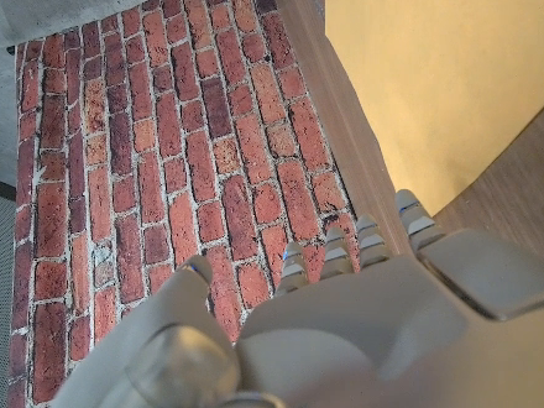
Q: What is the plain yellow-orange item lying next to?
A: The brick-patterned sheet
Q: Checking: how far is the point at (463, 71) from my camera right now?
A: Approximately 163mm.
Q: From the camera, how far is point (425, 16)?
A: Approximately 184mm.
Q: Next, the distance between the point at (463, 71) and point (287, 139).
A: Approximately 515mm.
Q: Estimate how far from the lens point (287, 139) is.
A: Approximately 667mm.
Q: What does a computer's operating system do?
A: It manages the hardware and lets other programs run.
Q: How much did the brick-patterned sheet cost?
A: Can't tell from the photo
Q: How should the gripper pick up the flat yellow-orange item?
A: Gently, by an edge, without creasing it
